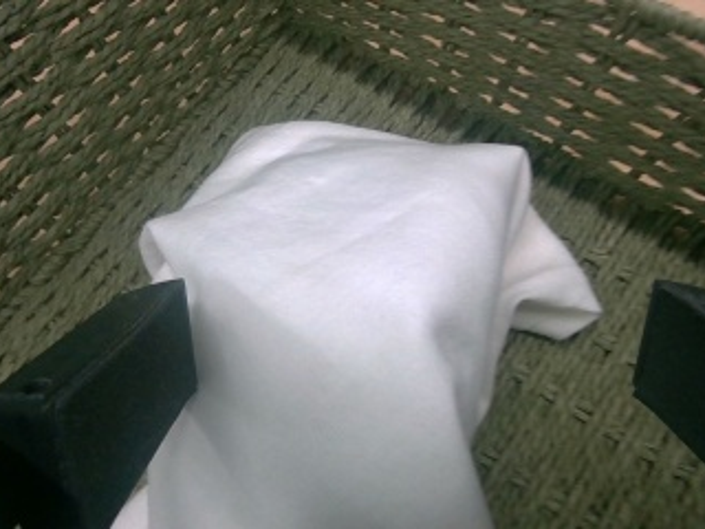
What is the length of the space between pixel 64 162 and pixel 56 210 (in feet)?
0.062

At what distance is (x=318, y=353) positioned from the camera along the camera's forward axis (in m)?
0.091

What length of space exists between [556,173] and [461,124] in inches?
1.66

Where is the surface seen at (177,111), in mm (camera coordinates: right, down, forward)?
(-71, -62, 197)

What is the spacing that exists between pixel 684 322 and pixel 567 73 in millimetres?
107

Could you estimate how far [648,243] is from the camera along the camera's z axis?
16.8cm

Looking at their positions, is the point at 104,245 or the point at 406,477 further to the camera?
the point at 104,245

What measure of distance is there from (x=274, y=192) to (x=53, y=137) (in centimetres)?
9.5

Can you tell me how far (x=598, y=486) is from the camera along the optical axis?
142 millimetres

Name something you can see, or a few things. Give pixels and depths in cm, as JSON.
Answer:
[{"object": "basket", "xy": [47, 133], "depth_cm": 15.6}, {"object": "cloth", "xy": [346, 320], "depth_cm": 9.3}]

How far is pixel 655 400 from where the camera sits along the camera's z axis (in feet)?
0.278

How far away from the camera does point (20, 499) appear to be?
0.059m

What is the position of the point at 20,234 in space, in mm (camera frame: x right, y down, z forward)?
(-113, -10, 167)

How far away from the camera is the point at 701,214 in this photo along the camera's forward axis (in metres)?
0.162

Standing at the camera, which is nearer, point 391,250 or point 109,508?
point 109,508

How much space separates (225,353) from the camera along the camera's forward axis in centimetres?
8.6

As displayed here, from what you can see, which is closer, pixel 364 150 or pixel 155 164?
pixel 364 150

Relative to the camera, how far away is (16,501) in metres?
0.059
